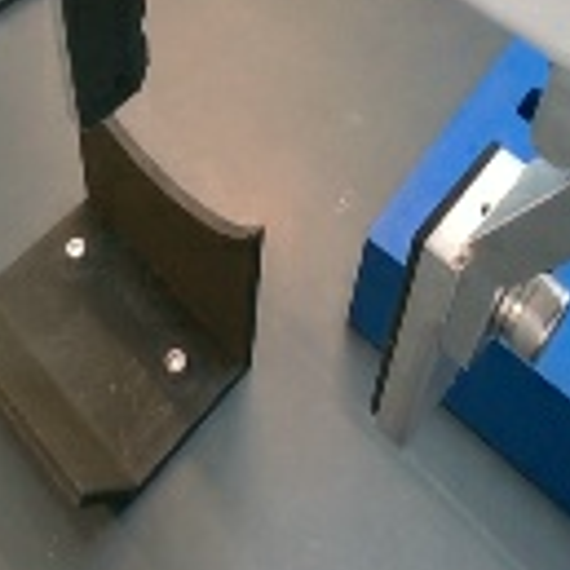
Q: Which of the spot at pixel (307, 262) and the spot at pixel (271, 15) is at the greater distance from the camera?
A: The spot at pixel (271, 15).
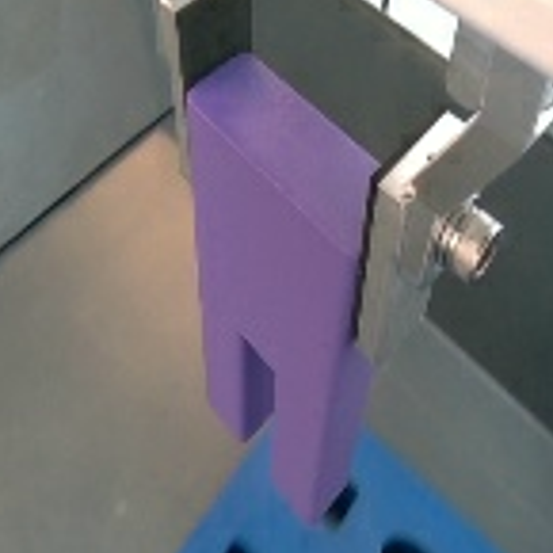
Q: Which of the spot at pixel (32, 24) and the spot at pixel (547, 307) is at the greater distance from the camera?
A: The spot at pixel (32, 24).
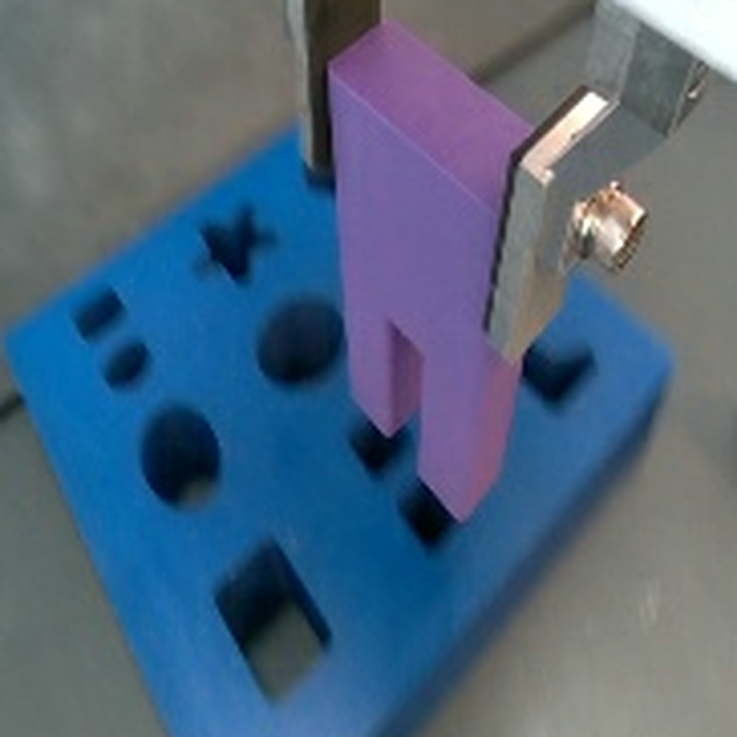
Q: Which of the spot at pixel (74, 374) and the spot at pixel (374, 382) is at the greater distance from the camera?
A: The spot at pixel (74, 374).
